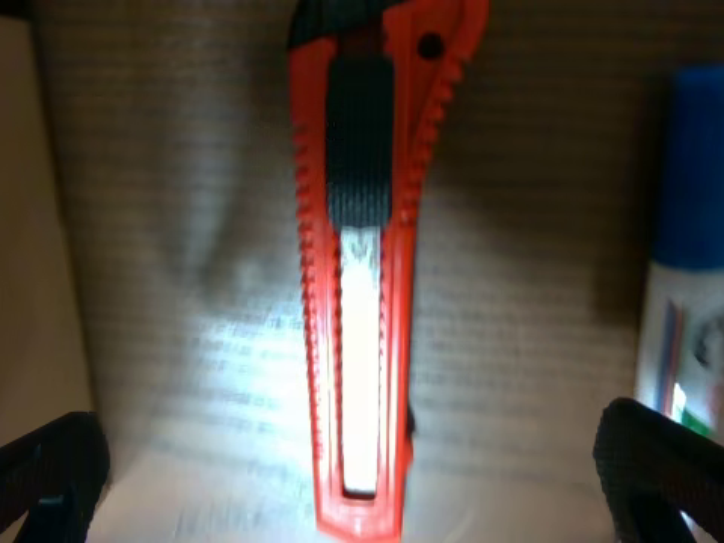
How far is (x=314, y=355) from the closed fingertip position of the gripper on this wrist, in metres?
0.027

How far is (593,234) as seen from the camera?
111mm

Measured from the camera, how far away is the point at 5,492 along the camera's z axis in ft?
0.222

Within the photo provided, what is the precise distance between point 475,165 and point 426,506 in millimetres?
96

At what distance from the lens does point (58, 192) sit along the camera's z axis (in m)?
0.117

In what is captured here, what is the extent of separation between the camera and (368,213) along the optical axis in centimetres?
10.0

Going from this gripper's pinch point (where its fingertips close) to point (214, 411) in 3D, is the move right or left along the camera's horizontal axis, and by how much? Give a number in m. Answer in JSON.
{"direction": "left", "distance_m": 0.037}

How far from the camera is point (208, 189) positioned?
0.114 m

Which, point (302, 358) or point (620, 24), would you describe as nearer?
point (620, 24)

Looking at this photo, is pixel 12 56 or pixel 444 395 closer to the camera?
pixel 12 56

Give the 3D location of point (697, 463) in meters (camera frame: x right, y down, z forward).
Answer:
(0.048, 0.028, 0.072)

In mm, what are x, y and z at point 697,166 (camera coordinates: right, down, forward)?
(63, -20, 94)

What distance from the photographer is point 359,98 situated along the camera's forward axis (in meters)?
0.093

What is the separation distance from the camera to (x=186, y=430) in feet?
0.454

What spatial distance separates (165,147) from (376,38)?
0.177 feet

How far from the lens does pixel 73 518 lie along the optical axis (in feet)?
0.274

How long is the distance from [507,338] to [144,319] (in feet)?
0.307

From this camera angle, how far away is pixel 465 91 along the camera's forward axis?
10.3 centimetres

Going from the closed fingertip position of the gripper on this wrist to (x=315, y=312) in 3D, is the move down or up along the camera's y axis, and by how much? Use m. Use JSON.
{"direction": "up", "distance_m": 0.025}

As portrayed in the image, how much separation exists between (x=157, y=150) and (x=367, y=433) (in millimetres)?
86

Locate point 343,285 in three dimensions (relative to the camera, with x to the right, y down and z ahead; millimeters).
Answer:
(-4, 3, 110)

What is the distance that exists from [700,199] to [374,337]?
0.070 meters

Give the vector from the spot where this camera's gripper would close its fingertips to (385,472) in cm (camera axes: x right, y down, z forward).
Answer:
(1.1, 1.8, 3.3)

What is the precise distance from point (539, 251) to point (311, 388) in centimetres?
6.3
